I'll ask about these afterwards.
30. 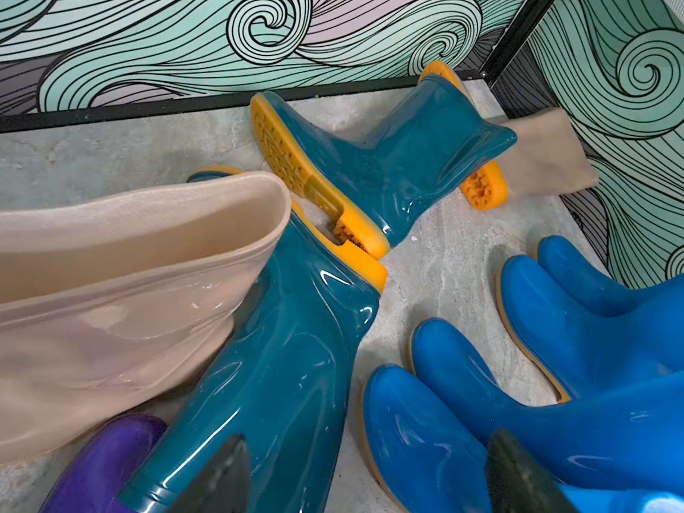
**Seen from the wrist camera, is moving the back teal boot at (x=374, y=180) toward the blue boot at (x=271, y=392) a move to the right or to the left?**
left

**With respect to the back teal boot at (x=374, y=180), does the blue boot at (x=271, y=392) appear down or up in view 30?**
down

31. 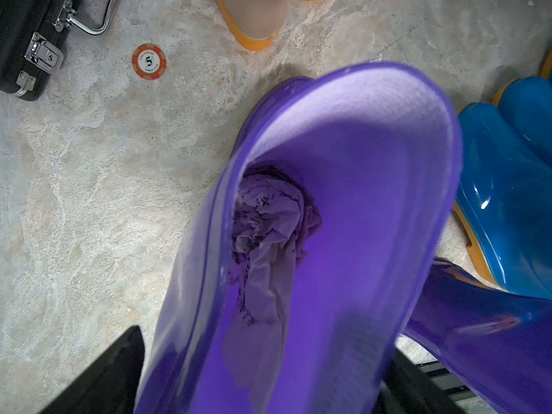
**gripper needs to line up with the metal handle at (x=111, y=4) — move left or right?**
left

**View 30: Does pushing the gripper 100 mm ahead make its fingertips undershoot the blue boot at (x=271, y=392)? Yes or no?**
yes

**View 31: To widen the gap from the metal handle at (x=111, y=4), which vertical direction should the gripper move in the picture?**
down

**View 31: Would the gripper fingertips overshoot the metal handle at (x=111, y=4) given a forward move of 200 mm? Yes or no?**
no

